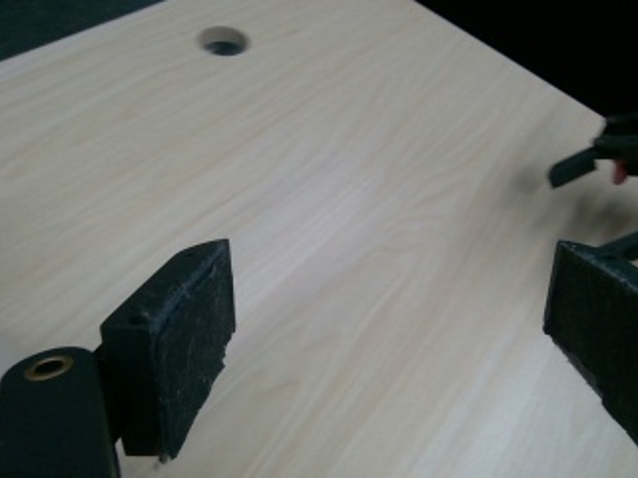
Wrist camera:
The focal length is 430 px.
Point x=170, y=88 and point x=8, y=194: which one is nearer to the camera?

Weighing point x=170, y=88 against point x=8, y=194 for camera distance, the nearer is point x=8, y=194.

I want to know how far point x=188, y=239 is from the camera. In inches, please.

Looking through the camera, point x=188, y=239 is about 12.6 inches away.

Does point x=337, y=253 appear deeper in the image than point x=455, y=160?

no

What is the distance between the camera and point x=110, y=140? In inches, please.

The camera sees point x=110, y=140 at a depth of 14.0 inches.

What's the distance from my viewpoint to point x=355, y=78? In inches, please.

The camera sees point x=355, y=78 at a depth of 17.6 inches.

